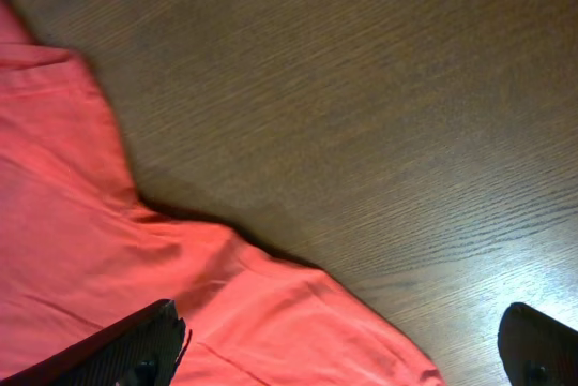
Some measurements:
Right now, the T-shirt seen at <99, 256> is 289 mm from the gripper tips.
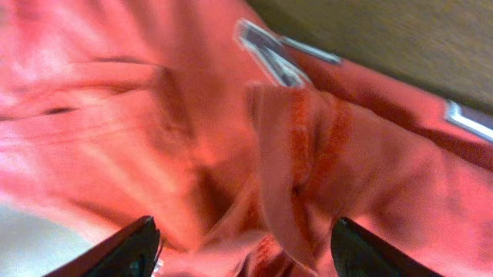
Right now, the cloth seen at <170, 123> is 69 mm from the gripper tips.
